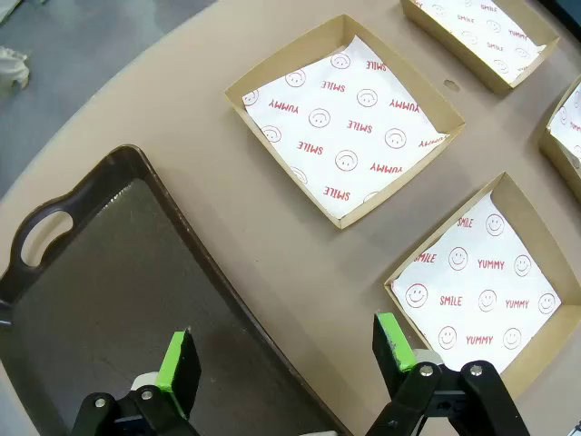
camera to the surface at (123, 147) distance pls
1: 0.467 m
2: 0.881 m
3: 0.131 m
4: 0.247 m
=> 4
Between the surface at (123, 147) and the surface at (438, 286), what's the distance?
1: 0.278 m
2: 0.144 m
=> 1
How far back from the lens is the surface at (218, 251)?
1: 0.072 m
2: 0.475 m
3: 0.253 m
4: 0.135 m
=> 3
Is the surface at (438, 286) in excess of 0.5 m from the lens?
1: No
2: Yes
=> 1
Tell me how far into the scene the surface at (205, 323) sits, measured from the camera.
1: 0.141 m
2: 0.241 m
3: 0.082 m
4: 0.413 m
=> 2
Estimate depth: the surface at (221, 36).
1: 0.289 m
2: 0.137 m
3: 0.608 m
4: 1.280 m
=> 1
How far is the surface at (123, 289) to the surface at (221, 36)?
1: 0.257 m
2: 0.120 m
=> 1
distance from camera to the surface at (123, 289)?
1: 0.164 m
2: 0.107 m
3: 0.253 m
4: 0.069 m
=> 3
